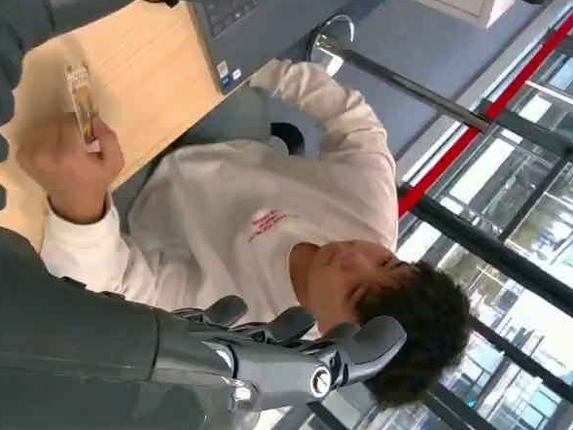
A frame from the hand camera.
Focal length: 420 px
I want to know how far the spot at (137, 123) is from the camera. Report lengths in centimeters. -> approximately 62.6 centimeters
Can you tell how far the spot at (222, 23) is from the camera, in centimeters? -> approximately 62.6 centimeters
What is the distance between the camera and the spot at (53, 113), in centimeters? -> approximately 51.8 centimeters
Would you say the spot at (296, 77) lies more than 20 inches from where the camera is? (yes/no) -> yes
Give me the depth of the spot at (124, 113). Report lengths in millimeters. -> approximately 599 millimeters
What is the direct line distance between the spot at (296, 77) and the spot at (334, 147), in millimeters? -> approximately 190 millimeters
